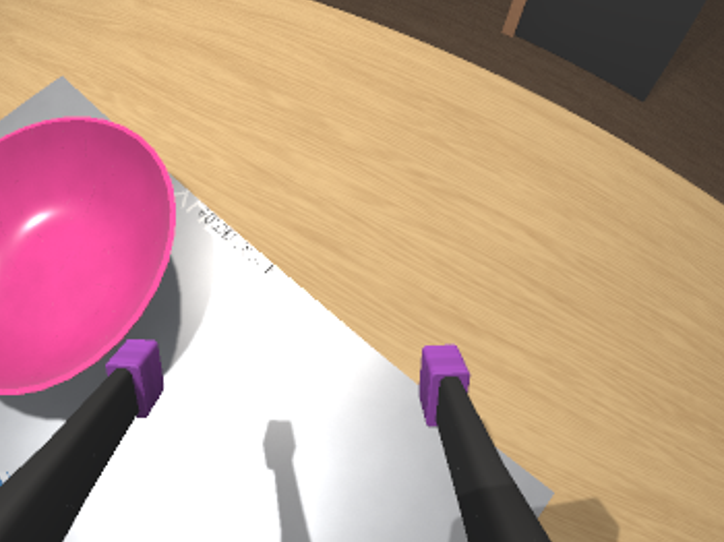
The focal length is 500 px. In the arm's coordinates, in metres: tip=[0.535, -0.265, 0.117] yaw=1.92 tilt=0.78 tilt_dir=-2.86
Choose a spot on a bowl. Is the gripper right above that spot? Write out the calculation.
Bowl: at (40, 255)
Where the gripper would land if it went straight down: (295, 431)
Error right in the image ≈ -0.159 m
Error up in the image ≈ 0.089 m
Image right, in the arm's axes = (cos(yaw), sin(yaw)) = (cos(1.92), sin(1.92)) = (-0.342, 0.940)
Image up, in the arm's axes = (-sin(yaw), cos(yaw)) = (-0.940, -0.342)
Move = error right × image right + error up × image up = -0.159 × (-0.342, 0.940) + 0.089 × (-0.940, -0.342) = (-0.029, -0.180) m
Goal = tip + move = (0.535, -0.265) + (-0.029, -0.180) = (0.506, -0.445) m
Distance to move = √((-0.029)² + (-0.180)²) = 0.182 m
Lined up (within 0.02 m)? 0.182 ≥ 0.02, so no
